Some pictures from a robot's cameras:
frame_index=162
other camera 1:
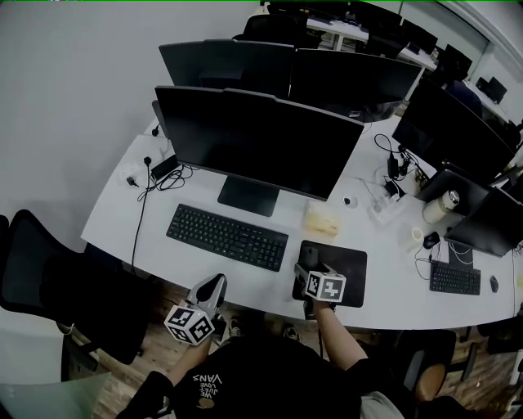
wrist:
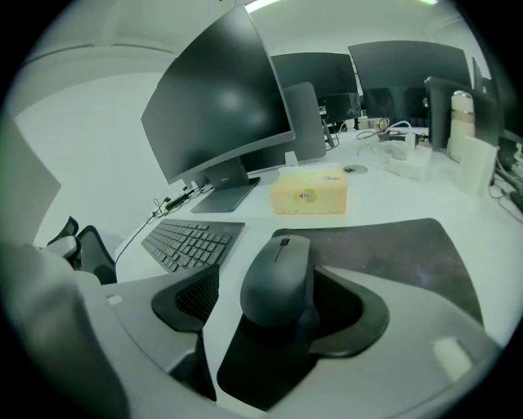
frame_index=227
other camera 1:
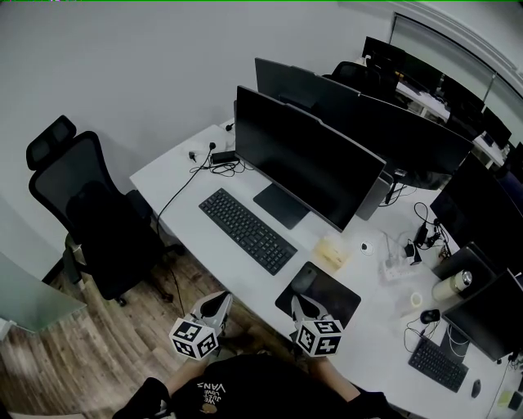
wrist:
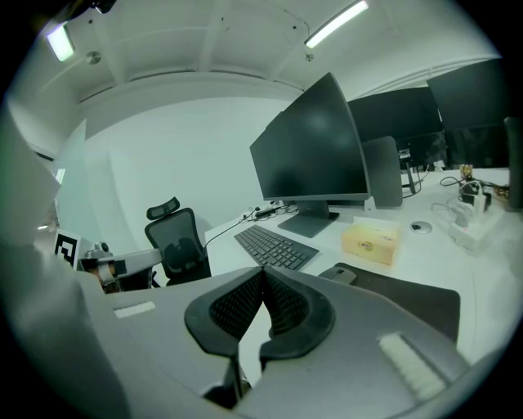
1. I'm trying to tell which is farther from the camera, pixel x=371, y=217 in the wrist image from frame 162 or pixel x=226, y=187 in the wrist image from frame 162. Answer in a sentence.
Pixel x=226, y=187 in the wrist image from frame 162 is the farther one.
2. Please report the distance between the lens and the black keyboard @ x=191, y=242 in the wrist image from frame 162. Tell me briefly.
Maybe 0.221 m.
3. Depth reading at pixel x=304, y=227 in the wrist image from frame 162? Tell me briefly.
About 0.179 m.
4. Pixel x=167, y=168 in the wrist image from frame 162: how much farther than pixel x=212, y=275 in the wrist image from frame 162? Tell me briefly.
Around 0.319 m, I think.
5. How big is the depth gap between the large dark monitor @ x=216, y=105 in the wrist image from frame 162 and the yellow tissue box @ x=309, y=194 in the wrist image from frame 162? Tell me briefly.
Close to 0.029 m.
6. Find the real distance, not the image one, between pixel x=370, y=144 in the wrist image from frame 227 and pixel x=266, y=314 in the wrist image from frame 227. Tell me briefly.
About 0.543 m, straight-line.
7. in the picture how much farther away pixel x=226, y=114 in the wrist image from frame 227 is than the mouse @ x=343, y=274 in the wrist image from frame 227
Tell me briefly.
1.441 m.
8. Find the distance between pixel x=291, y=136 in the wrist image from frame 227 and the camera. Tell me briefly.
Looks like 0.369 m.
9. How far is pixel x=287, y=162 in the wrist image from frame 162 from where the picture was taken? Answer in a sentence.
The depth is 0.416 m.
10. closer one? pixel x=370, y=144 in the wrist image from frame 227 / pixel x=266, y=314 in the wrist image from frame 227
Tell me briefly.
Pixel x=266, y=314 in the wrist image from frame 227, I think.
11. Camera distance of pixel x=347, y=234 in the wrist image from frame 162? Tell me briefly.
0.140 m from the camera.
